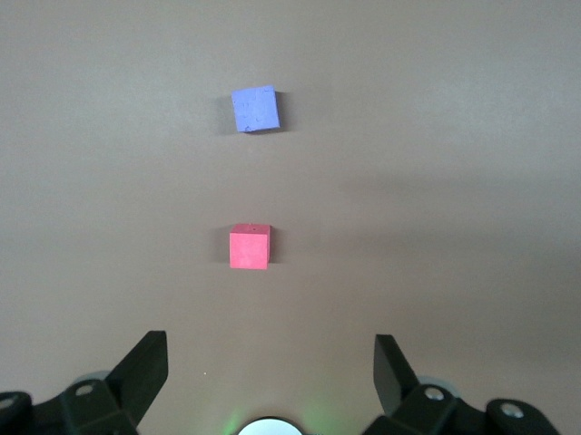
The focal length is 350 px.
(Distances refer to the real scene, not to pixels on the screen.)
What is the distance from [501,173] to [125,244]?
660 mm

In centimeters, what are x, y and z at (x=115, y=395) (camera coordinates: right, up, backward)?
(-5.7, -5.6, -11.2)

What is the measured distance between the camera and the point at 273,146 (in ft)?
1.904

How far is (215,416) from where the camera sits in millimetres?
703

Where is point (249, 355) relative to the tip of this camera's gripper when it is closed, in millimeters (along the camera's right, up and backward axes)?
(-74, -195, -506)

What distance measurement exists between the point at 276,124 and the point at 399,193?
0.241 metres

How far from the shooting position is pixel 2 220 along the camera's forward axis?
611 millimetres

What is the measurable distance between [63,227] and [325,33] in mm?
551

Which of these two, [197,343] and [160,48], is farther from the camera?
[197,343]

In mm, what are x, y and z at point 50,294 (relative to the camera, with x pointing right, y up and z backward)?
(-448, -134, -643)

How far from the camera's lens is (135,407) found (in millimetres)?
124

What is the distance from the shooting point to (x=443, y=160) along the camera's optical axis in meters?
0.585

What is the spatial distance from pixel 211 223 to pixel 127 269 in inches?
7.08

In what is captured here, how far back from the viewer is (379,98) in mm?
562

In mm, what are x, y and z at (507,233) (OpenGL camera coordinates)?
(375, -21, -613)

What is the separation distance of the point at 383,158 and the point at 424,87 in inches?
4.99

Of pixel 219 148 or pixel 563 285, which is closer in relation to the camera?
pixel 219 148

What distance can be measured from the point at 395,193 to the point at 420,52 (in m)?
0.225

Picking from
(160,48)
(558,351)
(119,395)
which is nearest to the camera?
(119,395)

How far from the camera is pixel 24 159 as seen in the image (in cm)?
58.7

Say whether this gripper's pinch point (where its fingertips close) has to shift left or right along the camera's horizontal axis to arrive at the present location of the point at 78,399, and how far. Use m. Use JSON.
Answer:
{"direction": "left", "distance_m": 0.051}

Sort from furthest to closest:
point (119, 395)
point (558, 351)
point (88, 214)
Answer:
1. point (558, 351)
2. point (88, 214)
3. point (119, 395)

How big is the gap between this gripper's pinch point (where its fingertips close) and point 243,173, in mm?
456

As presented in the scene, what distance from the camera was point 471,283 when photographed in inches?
24.98

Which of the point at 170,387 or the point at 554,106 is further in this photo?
the point at 170,387

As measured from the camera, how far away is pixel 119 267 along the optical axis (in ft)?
2.069

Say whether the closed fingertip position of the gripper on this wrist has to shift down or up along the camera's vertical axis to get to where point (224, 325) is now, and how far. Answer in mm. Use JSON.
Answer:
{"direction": "down", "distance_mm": 133}
